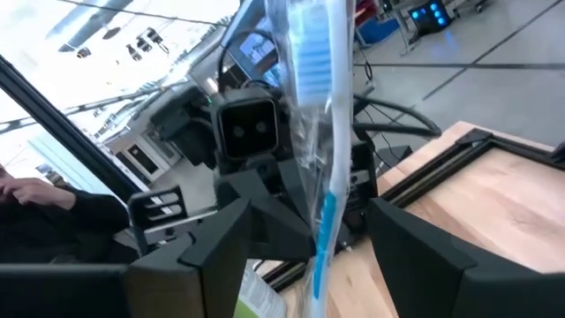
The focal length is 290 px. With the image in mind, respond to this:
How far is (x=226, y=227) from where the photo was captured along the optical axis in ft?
0.259

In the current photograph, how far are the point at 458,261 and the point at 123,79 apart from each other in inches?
173.87

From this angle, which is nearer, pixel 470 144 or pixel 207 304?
pixel 207 304

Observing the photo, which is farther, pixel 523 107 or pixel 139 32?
pixel 139 32

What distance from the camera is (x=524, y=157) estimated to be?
58.8 centimetres

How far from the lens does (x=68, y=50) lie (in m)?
3.200

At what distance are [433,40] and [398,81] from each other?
104.1 cm

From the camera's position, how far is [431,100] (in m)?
2.899

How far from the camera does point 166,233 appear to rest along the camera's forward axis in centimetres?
18.7

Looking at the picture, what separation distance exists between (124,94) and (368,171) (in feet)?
13.992

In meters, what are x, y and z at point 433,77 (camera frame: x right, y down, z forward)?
(1.734, -0.952, 3.277)

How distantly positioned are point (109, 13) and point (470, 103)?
3.937 metres

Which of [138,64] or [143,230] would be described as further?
[138,64]

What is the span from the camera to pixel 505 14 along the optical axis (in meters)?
3.291

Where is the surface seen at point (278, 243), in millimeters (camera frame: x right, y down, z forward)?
(-2, 45, 156)

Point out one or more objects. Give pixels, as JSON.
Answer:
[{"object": "toothbrush", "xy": [326, 221]}]

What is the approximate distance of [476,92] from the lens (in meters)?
2.500

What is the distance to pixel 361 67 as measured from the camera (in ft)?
17.695
